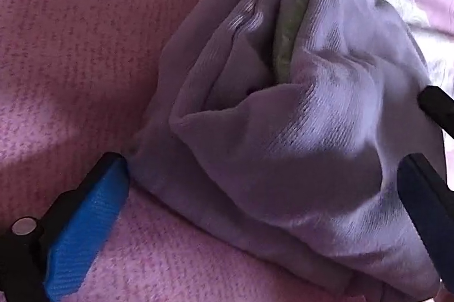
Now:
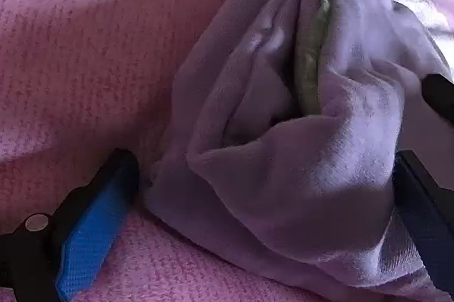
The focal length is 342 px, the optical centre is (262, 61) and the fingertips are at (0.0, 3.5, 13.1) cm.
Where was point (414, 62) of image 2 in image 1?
[393, 55]
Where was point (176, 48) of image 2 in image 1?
[162, 26]
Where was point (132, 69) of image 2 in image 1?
[121, 43]
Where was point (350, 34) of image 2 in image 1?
[327, 20]
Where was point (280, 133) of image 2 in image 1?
[254, 99]
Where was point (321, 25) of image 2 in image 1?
[300, 10]
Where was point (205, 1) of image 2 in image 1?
out of view
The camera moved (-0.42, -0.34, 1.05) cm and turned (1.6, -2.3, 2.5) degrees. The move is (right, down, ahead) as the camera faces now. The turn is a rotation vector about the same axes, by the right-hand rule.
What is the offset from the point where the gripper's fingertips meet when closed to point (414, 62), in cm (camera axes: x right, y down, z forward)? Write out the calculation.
Match in image 1: (393, 55)
Lens distortion: too large to triangulate
Depth by eye ≈ 16.1 cm
Right of the camera ≈ 7.7 cm
Down from the camera ≈ 0.1 cm
From the fingertips = (right, down, depth) − fingertips = (7.7, 0.1, 16.1) − (0.0, 3.5, 13.1) = (7.7, -3.4, 3.0) cm
Would closing now pinch that exact spot? no
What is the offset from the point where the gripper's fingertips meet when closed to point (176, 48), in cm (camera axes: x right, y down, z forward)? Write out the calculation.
Match in image 1: (162, 26)
Lens distortion: small
Without the rotation = (162, 26) rotated by (-1.6, 2.3, -2.5) degrees = (176, 40)
Disparity in y = 40 − 48 = -8 px, too small to triangulate
Depth by eye ≈ 12.5 cm
Right of the camera = (x − centre x) × depth / focal length = (176 − 262) × 12.5 / 342 = -3.1 cm
Down from the camera = (y − centre y) × depth / focal length = (48 − 61) × 12.5 / 342 = -0.5 cm
From the fingertips = (right, down, depth) − fingertips = (-3.1, -0.5, 12.5) − (0.0, 3.5, 13.1) = (-3.1, -4.0, -0.6) cm
Would closing now pinch that exact spot? no
